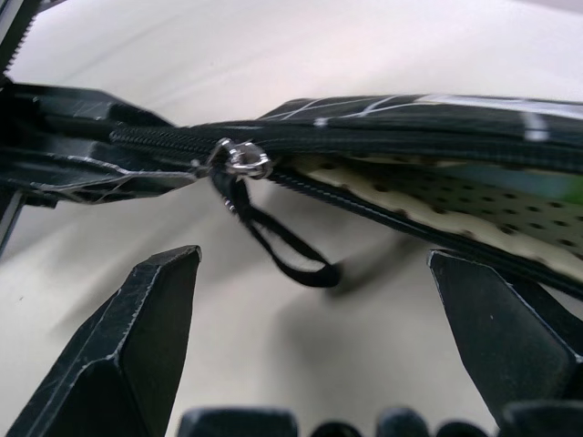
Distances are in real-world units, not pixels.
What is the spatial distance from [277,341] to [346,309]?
2.9 centimetres

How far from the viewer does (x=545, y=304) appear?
0.066 m

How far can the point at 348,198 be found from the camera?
9.2 centimetres

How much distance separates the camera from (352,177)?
9.2 cm

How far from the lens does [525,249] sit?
7.2 centimetres

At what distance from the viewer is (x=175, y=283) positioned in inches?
3.17

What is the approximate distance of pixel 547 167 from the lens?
6.6 centimetres

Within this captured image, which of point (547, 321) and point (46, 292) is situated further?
point (46, 292)

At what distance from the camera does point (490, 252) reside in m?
0.074

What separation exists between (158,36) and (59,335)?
29.9cm

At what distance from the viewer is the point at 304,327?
0.444 feet

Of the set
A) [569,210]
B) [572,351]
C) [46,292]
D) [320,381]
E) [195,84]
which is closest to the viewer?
[572,351]

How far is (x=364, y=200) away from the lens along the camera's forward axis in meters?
0.091

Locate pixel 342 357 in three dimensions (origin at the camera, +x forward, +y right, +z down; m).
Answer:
(0.124, 0.019, 0.048)

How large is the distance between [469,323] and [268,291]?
8.0cm

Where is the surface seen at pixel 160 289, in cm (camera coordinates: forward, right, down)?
(7.3, -2.6, 1.4)

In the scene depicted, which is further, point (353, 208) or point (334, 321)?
point (334, 321)

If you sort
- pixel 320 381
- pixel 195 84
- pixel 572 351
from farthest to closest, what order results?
pixel 195 84 → pixel 320 381 → pixel 572 351

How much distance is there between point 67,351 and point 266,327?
8.6 centimetres

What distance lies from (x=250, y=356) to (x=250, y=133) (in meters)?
0.083

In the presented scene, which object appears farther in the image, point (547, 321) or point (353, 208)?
point (353, 208)

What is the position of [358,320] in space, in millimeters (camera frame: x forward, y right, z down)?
(132, 26, 38)
